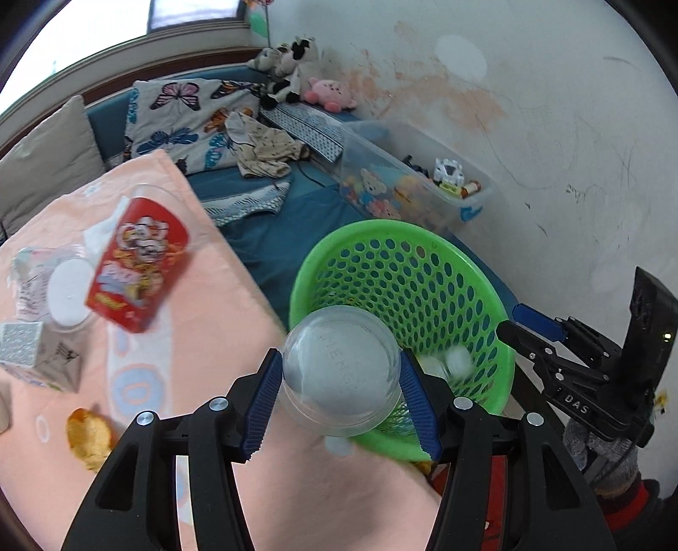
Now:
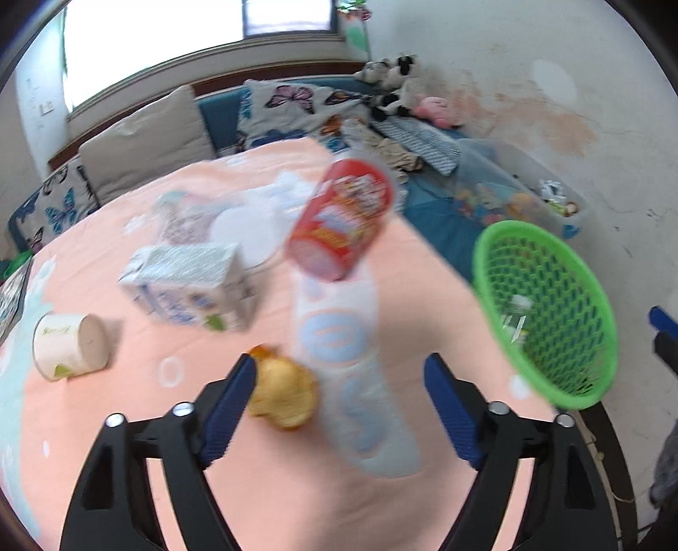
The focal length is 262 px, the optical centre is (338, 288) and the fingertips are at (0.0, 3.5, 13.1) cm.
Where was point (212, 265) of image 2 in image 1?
[30, 346]
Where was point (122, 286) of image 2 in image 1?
out of view
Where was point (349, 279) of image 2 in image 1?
[151, 329]
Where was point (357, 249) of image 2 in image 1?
[144, 300]
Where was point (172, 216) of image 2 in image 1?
[22, 280]
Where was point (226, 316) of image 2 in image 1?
[55, 383]
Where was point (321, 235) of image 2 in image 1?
[101, 298]
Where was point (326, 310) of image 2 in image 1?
[129, 365]
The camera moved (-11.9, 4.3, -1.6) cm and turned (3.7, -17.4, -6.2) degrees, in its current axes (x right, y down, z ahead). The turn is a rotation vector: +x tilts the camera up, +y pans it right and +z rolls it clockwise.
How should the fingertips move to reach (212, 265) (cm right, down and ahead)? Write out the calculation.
Match in image 1: (30, 346)
Lens distortion: too large to triangulate
Depth: about 16.4 cm
Right of the camera: about -8.6 cm
Down from the camera: about -1.5 cm
From the fingertips = (right, down, depth) - fingertips = (-8.6, -1.5, 16.4) - (0.0, 3.5, 13.1) = (-8.6, -5.0, 3.3) cm
Between the fingers? no
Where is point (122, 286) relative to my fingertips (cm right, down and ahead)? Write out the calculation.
Match in image 1: out of view, so can't triangulate
Depth: about 16.1 cm
Right of the camera: about -17.8 cm
Down from the camera: about -0.2 cm
From the fingertips = (right, down, depth) - fingertips = (-17.8, -0.2, 16.1) - (0.0, 3.5, 13.1) = (-17.8, -3.7, 3.0) cm
Between the fingers? no
